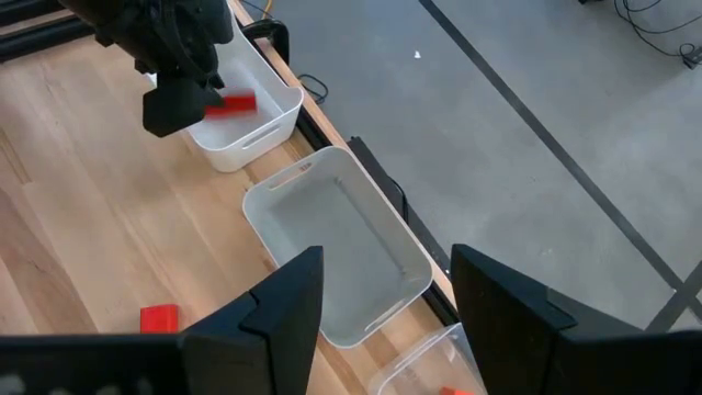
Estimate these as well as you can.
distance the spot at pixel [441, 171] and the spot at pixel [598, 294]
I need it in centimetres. About 86.5cm
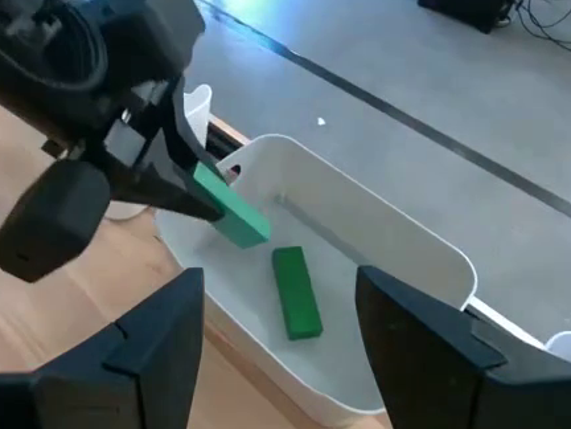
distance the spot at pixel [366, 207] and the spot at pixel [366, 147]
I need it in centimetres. About 152.1cm
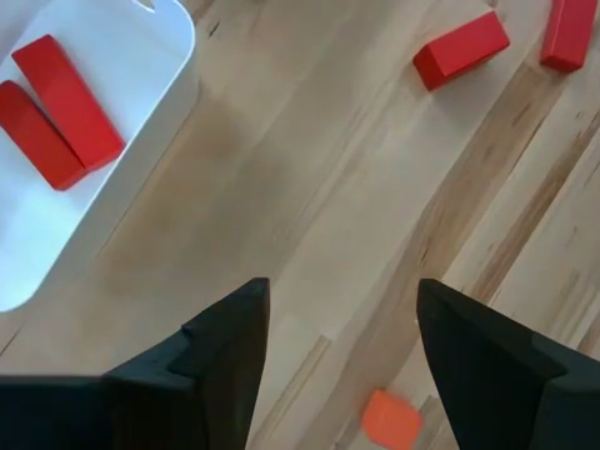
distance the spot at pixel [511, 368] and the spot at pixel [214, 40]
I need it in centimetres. About 30.1cm
